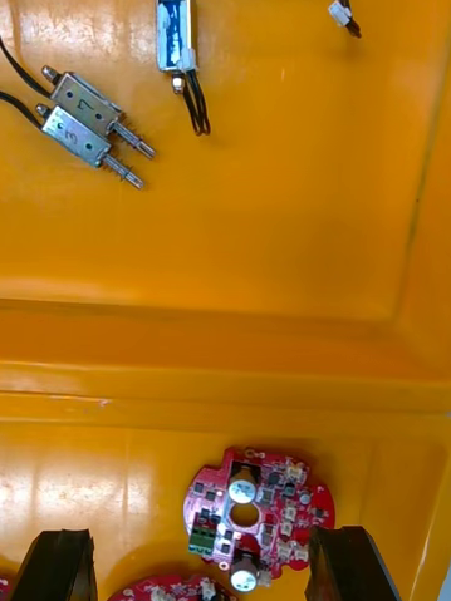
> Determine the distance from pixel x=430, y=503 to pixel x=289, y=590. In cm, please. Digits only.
14.1
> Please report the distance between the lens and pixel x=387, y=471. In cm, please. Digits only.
28.2
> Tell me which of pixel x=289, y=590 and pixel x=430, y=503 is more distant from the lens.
pixel x=289, y=590
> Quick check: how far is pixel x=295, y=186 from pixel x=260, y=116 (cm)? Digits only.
3.8
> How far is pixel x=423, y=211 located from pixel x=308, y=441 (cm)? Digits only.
14.3
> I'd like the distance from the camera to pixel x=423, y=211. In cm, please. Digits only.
25.4
